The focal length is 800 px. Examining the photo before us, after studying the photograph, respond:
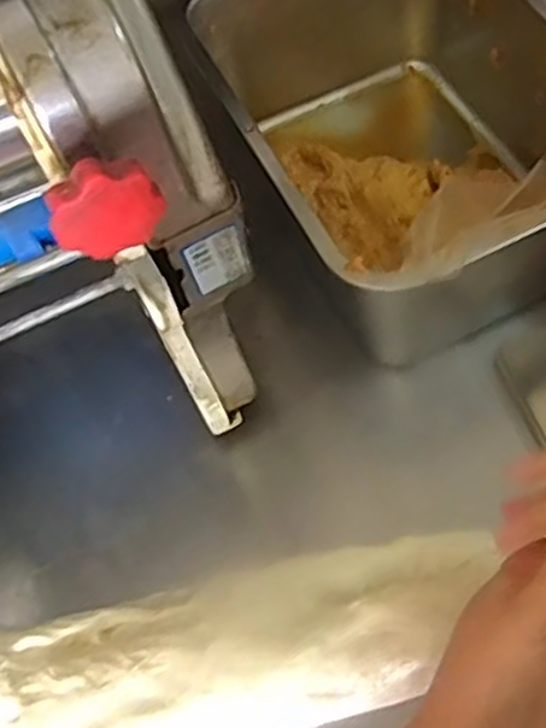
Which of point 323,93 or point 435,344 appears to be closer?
point 435,344

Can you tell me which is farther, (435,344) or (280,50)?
(280,50)

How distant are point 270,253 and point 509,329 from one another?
0.665 feet

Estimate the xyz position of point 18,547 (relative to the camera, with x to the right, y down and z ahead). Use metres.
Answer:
(-0.177, 0.130, 0.599)

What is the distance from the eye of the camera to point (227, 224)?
420mm

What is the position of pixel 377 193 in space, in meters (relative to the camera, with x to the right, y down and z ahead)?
(0.092, -0.147, 0.675)

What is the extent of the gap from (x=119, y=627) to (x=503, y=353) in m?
0.337

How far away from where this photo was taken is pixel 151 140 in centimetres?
35.3

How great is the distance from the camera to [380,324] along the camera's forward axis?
0.596 m

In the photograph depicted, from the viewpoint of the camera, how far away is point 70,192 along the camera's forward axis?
0.322 meters

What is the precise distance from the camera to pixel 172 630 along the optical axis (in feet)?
1.696

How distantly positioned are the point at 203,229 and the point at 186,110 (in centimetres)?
5.9

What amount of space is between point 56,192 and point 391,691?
344 mm

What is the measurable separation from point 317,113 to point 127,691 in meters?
0.541

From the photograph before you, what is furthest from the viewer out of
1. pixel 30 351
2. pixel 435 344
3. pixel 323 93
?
pixel 323 93

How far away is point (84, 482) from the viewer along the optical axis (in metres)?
0.621

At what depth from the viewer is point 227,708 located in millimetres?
485

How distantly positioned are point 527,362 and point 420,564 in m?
0.181

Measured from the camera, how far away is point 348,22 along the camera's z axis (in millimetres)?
730

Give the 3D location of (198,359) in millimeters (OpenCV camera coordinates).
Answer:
(-48, -3, 552)

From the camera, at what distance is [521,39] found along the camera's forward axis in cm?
62.7

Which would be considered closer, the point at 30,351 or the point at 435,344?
the point at 435,344

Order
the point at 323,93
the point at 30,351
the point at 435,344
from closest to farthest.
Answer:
the point at 435,344 < the point at 30,351 < the point at 323,93
